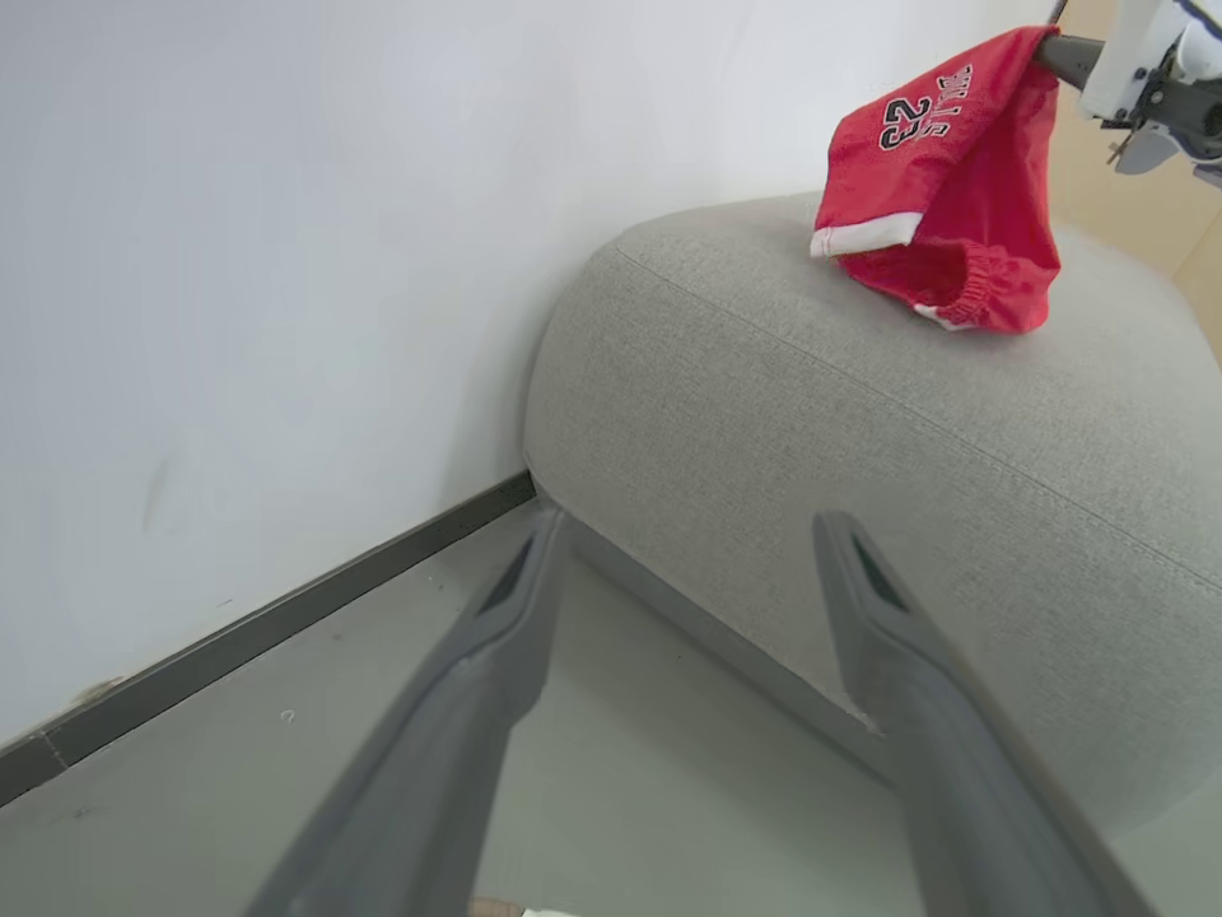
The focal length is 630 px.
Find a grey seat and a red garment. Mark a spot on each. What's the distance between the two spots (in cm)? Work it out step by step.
Grey seat: pixel (751, 399), depth ≈ 42.0 cm
Red garment: pixel (933, 214), depth ≈ 41.6 cm
Gap across the image ≈ 17.4 cm
Depth gap = 42.0 - 41.6 = 0.4 cm
Total distance = sqrt(gap across the image^2 + depth gap^2) = sqrt(17.4^2 + 0.4^2) = 17.4 cm
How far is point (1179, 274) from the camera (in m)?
1.521
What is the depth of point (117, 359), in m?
0.299
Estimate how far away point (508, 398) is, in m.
0.588
